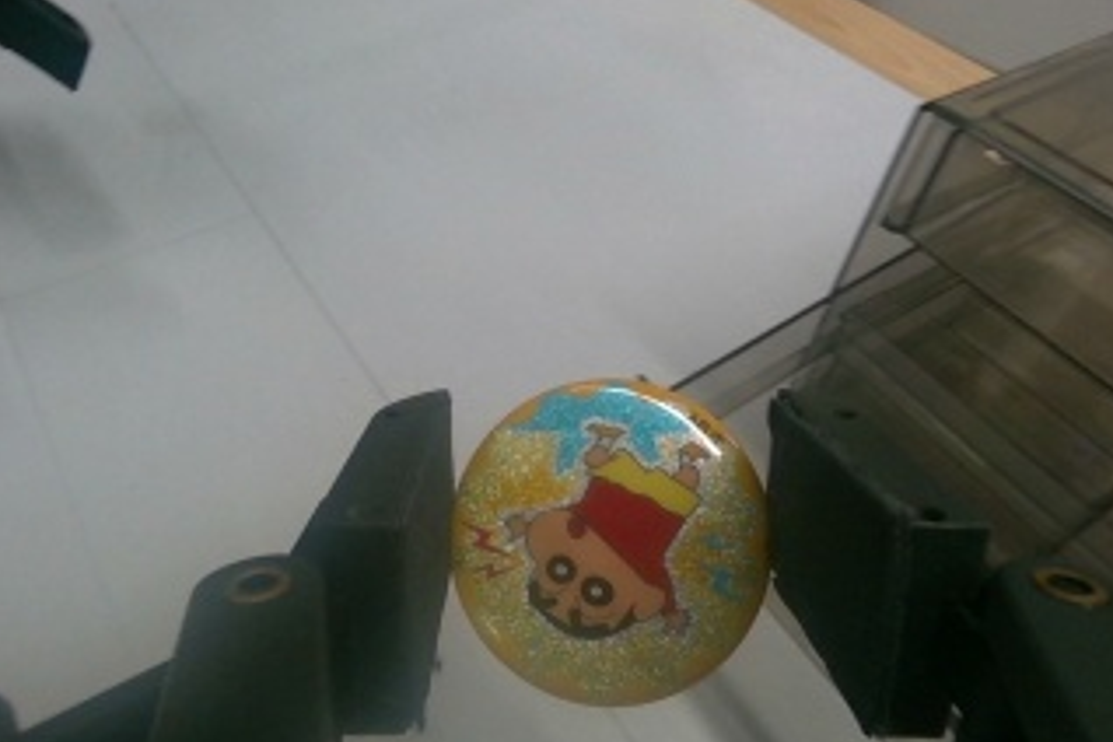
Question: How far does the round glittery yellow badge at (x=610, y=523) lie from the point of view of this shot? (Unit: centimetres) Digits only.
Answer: 8.6

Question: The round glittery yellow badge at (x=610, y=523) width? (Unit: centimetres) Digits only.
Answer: 3.6

